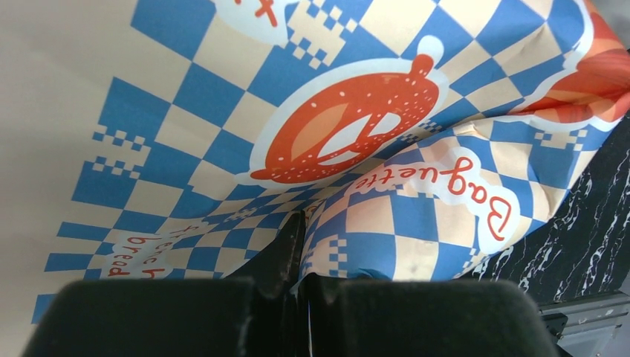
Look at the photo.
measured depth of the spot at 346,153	11.3 centimeters
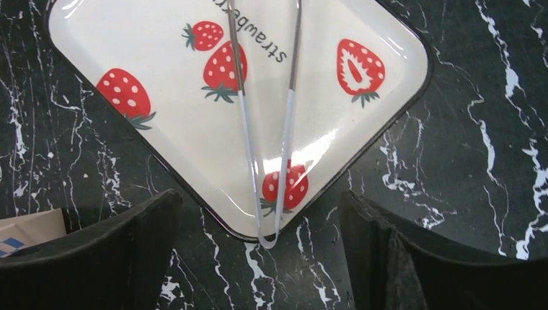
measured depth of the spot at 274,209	31.4 centimeters
